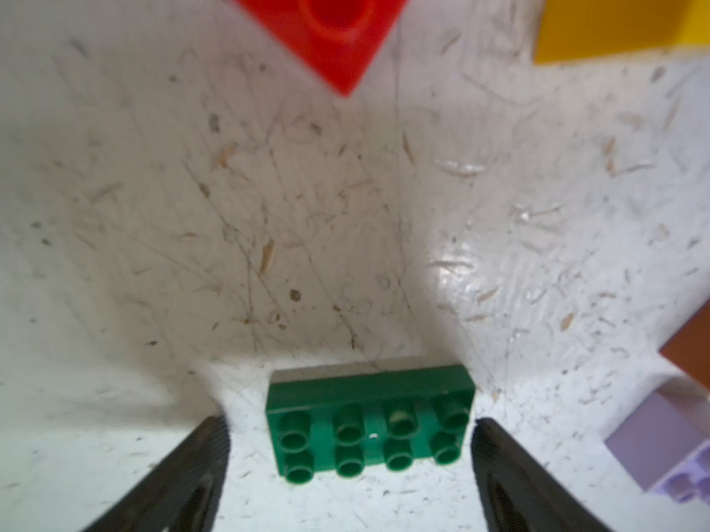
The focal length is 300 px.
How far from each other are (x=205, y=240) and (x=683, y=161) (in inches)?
4.70

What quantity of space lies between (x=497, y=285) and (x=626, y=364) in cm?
6.7

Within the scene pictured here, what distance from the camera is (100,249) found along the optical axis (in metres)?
0.067

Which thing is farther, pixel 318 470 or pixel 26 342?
pixel 318 470

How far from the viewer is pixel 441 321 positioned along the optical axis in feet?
0.292

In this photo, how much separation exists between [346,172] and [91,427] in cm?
10.7

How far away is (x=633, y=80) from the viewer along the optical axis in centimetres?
6.6

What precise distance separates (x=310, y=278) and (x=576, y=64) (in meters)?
0.074

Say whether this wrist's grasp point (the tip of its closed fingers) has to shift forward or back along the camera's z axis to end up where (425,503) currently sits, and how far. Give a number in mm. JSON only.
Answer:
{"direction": "forward", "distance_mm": 40}

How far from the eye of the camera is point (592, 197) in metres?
0.077

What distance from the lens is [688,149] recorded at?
0.075 meters

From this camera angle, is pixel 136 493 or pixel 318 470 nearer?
pixel 136 493

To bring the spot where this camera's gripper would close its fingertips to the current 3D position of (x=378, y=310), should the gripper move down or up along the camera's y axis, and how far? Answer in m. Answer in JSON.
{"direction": "up", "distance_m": 0.039}

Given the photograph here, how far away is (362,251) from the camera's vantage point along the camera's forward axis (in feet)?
0.249

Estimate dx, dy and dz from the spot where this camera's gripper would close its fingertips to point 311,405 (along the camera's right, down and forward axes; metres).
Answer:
(-0.011, -0.013, -0.010)

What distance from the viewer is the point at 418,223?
0.244 ft

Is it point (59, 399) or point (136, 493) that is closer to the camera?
point (136, 493)

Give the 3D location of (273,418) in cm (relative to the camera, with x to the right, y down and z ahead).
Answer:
(-2.4, 4.1, 8.5)

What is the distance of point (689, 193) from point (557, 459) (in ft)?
0.363

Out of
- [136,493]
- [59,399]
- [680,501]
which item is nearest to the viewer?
[136,493]

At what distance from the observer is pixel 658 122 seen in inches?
2.78

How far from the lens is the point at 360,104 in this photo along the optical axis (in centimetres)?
6.1

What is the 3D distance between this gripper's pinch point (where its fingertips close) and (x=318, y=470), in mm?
18

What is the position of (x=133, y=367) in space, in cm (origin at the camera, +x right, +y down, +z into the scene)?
(-6.3, 2.7, 8.3)

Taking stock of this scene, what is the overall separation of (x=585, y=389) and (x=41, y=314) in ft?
0.564

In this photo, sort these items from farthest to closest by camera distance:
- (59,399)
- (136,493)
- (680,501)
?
1. (680,501)
2. (59,399)
3. (136,493)

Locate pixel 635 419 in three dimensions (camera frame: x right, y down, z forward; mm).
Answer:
(113, 58, 121)
